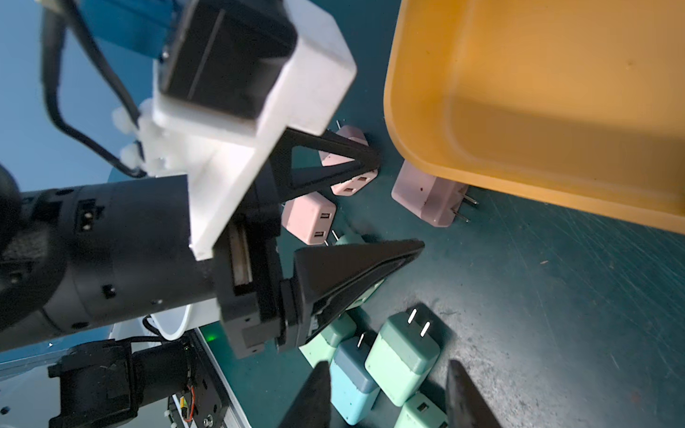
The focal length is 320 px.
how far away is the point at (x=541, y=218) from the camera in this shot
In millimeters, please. roughly 189 mm
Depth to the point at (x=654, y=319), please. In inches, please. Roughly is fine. roughly 6 in
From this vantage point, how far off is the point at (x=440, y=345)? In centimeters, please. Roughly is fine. roughly 23 cm
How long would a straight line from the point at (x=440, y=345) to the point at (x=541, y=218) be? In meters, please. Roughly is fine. roughly 0.11 m
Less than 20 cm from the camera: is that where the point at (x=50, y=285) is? yes
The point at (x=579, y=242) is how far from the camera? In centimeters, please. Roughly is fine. roughly 17 cm
